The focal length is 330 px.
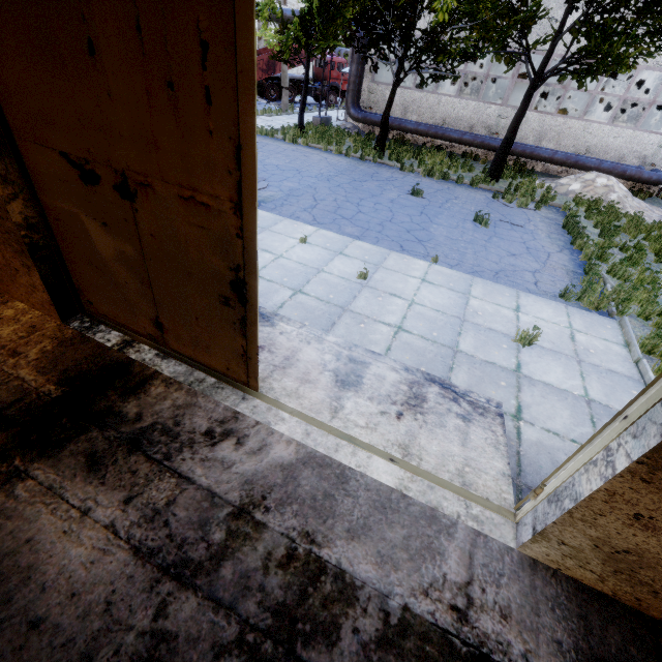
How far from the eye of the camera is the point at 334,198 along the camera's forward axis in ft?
35.4

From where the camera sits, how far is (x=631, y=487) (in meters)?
2.04

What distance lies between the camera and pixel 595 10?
35.1 feet

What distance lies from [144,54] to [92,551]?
350cm

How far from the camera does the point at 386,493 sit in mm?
3068

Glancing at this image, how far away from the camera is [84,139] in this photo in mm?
2787

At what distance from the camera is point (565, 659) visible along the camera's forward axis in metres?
2.33

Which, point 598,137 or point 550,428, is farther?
point 598,137

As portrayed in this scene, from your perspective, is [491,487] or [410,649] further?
[491,487]

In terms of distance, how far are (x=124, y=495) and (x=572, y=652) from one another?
11.8 feet

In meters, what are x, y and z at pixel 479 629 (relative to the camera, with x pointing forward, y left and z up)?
(2.39, -1.07, -2.16)

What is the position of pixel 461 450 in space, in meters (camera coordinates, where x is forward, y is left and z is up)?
(3.68, -1.45, -1.33)

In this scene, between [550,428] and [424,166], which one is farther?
[424,166]

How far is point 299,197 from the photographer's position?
1042 cm

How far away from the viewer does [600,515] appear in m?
2.26

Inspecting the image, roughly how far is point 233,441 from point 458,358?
3725 mm

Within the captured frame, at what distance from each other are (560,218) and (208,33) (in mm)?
14172

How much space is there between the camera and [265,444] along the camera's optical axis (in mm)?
3295

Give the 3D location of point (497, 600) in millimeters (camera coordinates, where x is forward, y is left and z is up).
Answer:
(2541, -1274, -2069)

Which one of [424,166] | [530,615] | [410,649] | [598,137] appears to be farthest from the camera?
[598,137]

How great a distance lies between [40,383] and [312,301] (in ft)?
12.8

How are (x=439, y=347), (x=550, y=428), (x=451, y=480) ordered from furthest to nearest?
(x=439, y=347), (x=550, y=428), (x=451, y=480)

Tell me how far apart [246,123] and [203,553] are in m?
3.09
